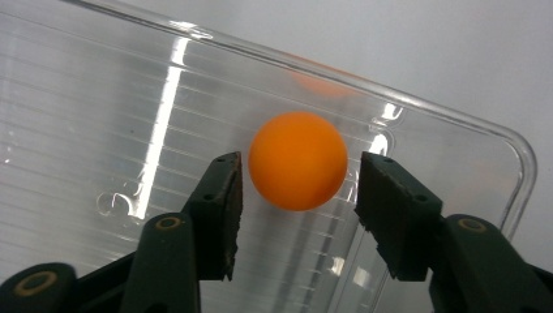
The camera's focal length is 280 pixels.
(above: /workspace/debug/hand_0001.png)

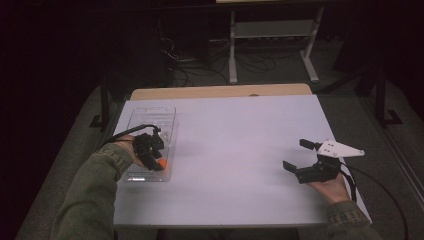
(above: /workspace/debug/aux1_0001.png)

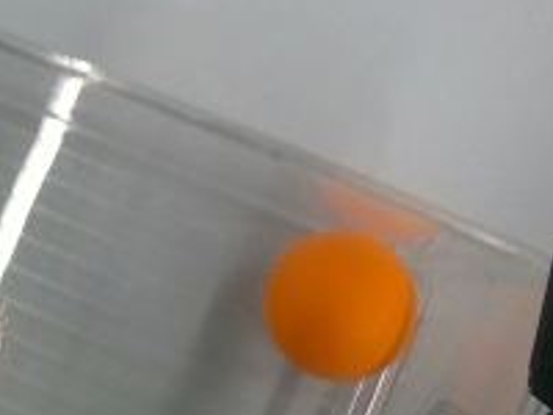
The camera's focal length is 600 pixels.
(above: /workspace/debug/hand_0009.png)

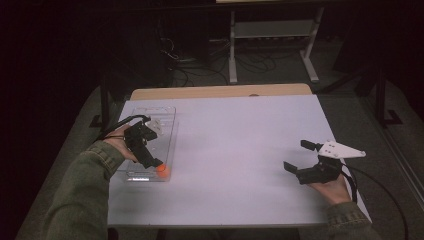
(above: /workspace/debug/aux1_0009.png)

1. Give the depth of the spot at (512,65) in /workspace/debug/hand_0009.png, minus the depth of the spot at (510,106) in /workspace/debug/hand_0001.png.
6.2cm
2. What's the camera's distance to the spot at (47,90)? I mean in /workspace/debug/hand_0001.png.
14.0cm
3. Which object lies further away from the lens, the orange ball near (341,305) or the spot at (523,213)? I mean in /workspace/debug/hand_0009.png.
The spot at (523,213)
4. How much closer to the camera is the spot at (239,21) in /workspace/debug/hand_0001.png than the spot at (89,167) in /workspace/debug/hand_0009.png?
5.5cm
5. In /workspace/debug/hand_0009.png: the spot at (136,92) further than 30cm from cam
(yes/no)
No
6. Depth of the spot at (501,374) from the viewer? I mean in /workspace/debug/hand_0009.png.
19.9cm
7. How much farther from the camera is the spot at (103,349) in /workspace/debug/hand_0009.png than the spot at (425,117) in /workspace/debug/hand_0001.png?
4.5cm
